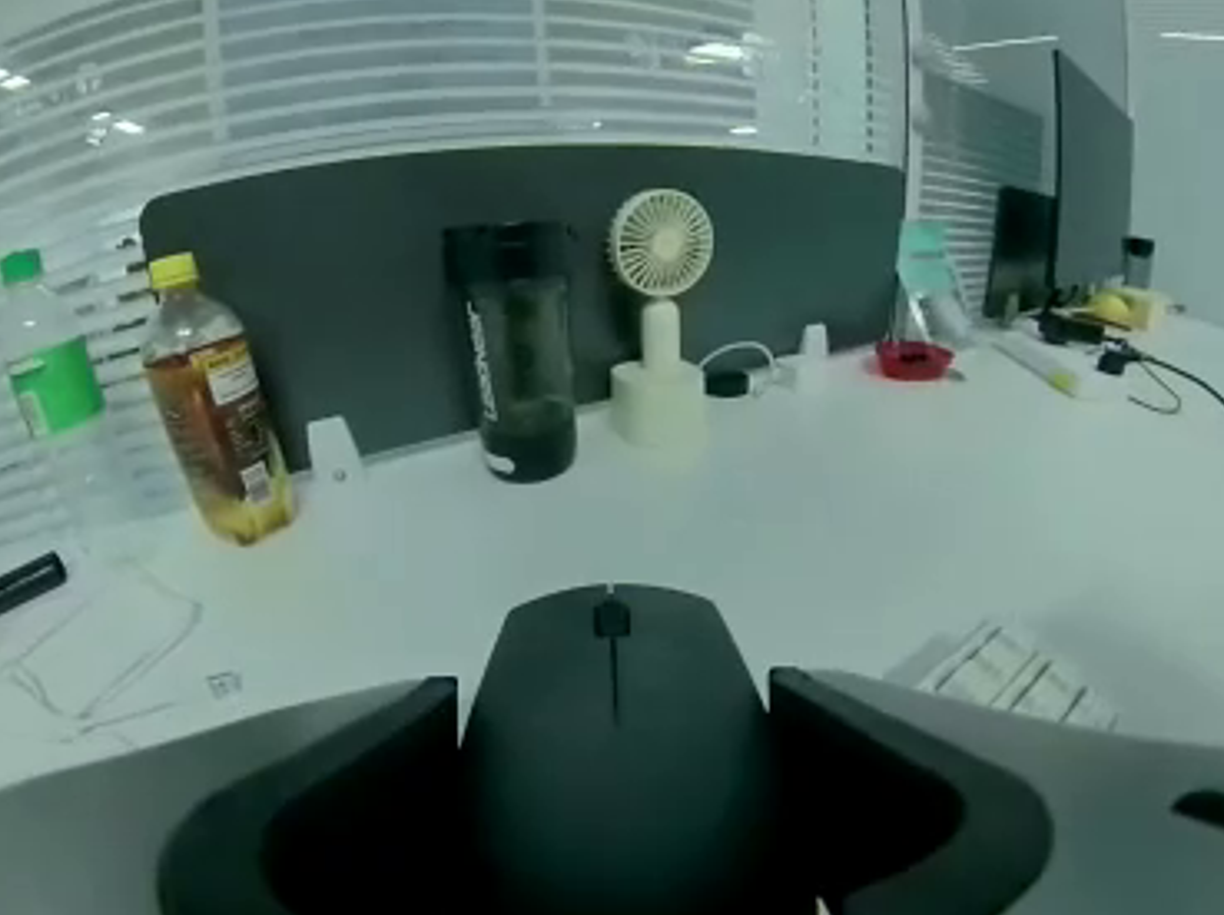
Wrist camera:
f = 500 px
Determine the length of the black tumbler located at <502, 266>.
about 0.187 m
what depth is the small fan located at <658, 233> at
about 0.389 m
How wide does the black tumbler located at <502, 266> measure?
about 0.071 m
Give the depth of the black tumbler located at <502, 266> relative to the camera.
about 0.314 m
